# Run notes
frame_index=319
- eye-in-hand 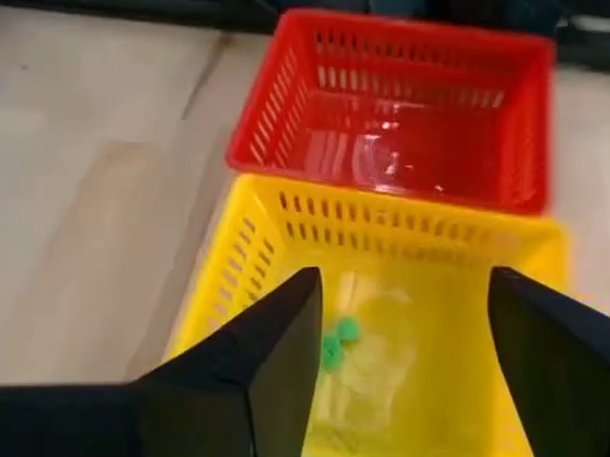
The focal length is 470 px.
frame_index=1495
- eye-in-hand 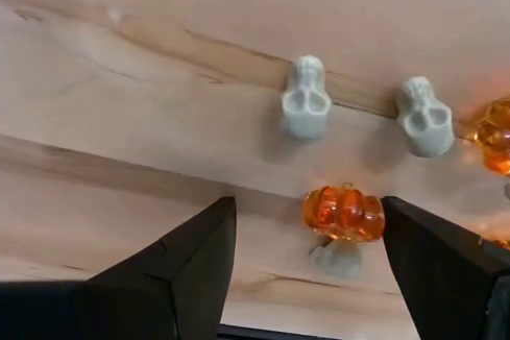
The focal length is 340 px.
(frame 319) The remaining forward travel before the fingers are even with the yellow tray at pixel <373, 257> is 13.4 centimetres.
